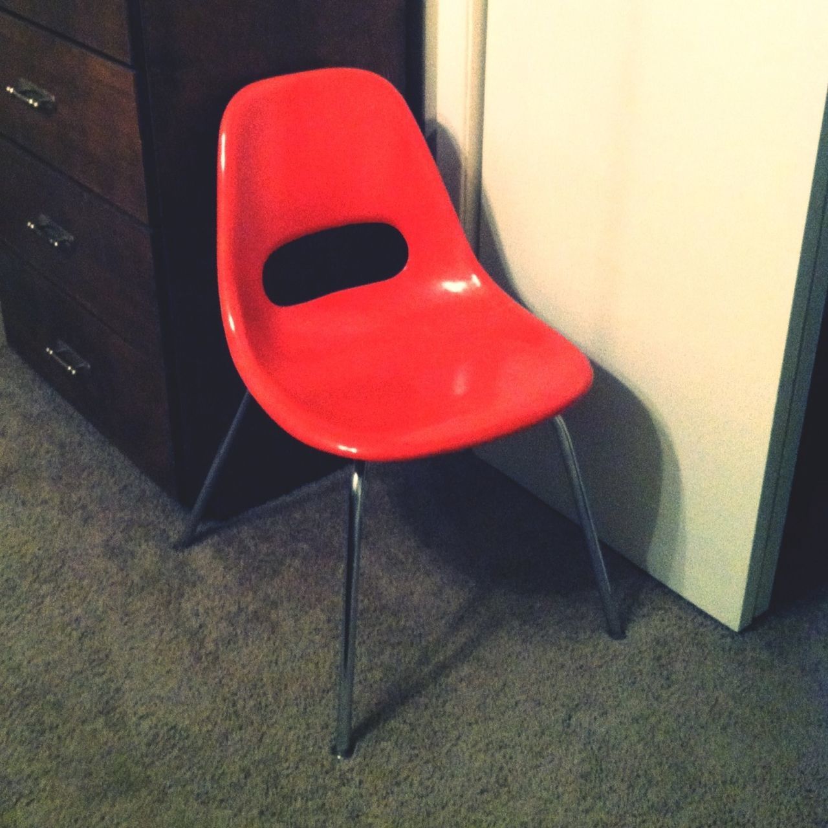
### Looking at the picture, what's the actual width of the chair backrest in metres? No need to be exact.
0.4

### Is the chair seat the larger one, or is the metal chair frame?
metal chair frame

